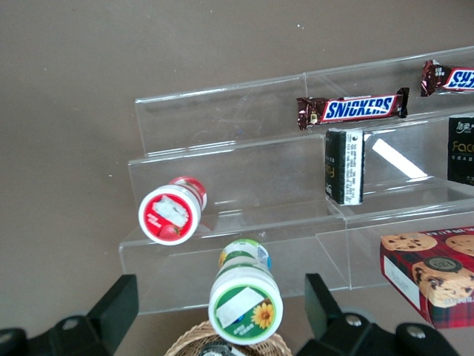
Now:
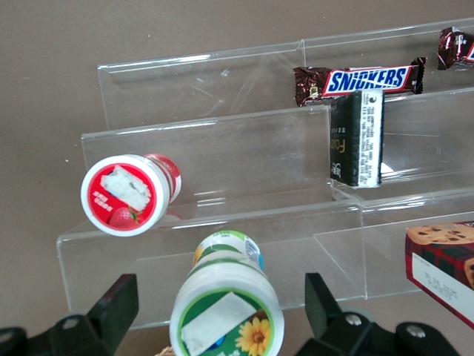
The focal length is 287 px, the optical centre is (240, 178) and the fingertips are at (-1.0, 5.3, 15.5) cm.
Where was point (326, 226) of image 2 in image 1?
[319, 235]
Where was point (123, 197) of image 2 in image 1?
[168, 218]
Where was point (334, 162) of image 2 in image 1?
[327, 182]
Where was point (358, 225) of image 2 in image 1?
[344, 234]
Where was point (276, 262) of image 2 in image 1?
[281, 261]
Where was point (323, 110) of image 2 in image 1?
[319, 138]
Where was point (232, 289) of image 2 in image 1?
[248, 285]
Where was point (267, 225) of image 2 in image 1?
[274, 234]
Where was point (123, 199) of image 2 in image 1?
[168, 219]
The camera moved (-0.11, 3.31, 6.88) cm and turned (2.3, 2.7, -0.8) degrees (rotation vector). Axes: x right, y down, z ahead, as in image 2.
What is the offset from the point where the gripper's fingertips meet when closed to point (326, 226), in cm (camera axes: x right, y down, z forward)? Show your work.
Match in image 1: (319, 235)
Lens distortion: small
With the camera's turn undone = (319, 235) rotated by (-2.3, -2.7, 0.8) degrees = (304, 247)
Disparity in x = 304 - 326 = -22 px
Pixels from centre = 304 - 240 = 64 px
Depth = (focal length * move right - pixels from centre * move ahead) / disparity = (287 * (-0.11) - 64 * 6.88) / (-22) = (-31.57 - 440.32) / (-22) = -471.89 / (-22) = 21.4 cm
Right of the camera = (x - centre x) * depth / focal length = (326 - 240) * 21.4 / 287 = 6.4 cm
Down from the camera = (y - centre y) * depth / focal length = (226 - 178) * 21.4 / 287 = 3.6 cm
From the fingertips = (right, down, depth) - fingertips = (6.4, 3.6, 21.4) - (-1.0, 5.3, 15.5) = (7.4, -1.7, 5.9) cm
Would the fingertips close on that exact spot? no
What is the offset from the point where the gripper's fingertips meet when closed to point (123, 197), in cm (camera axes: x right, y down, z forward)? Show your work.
Match in image 1: (168, 218)
Lens distortion: small
With the camera's turn undone = (168, 218) rotated by (-2.3, -2.7, 0.8) degrees = (152, 229)
Disparity in y = 229 - 197 = 32 px
Pixels from centre = 229 - 178 = 51 px
Depth = (focal length * move down - pixels from centre * move ahead) / disparity = (287 * 3.31 - 51 * 6.88) / 32 = (949.97 - 350.88) / 32 = 599.09 / 32 = 18.7 cm
Right of the camera = (x - centre x) * depth / focal length = (123 - 240) * 18.7 / 287 = -7.6 cm
Down from the camera = (y - centre y) * depth / focal length = (197 - 178) * 18.7 / 287 = 1.2 cm
From the fingertips = (right, down, depth) - fingertips = (-7.6, 1.2, 18.7) - (-1.0, 5.3, 15.5) = (-6.6, -4.1, 3.2) cm
Would the fingertips close on that exact spot? no
